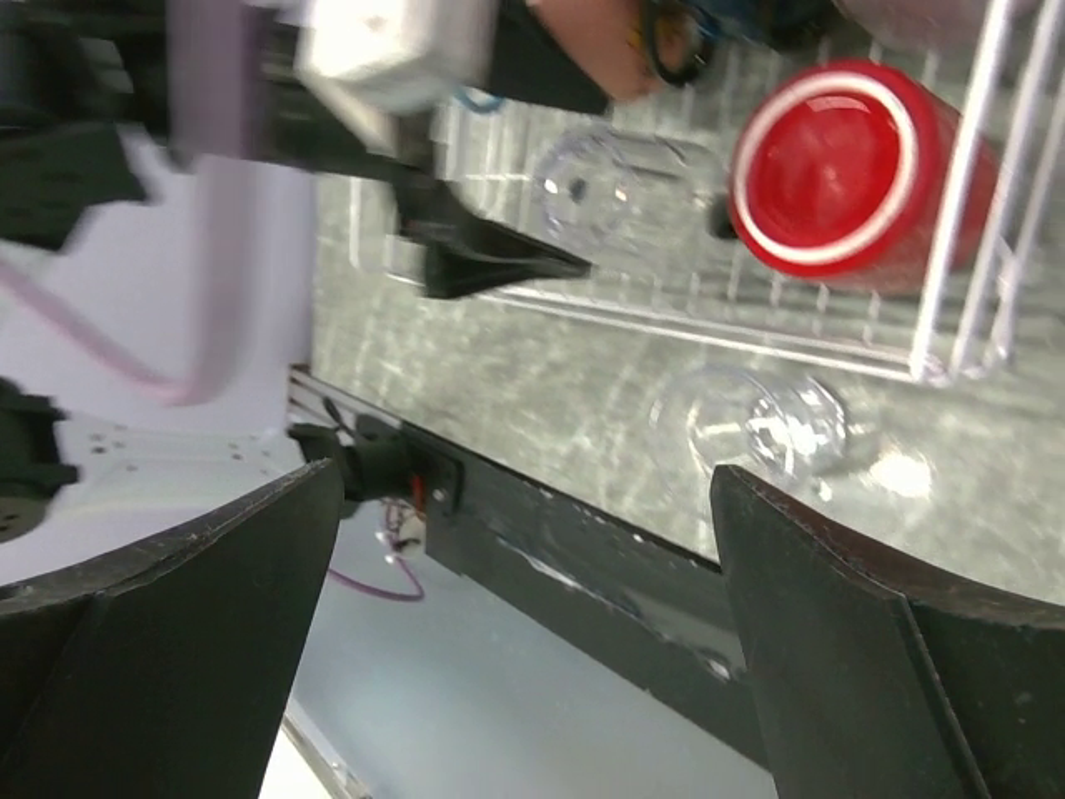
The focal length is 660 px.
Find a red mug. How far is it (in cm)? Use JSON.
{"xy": [841, 162], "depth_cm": 24.6}
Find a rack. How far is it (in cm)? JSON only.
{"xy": [726, 278], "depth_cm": 42.6}
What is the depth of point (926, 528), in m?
0.353
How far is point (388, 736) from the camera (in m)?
0.789
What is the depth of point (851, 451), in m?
0.378
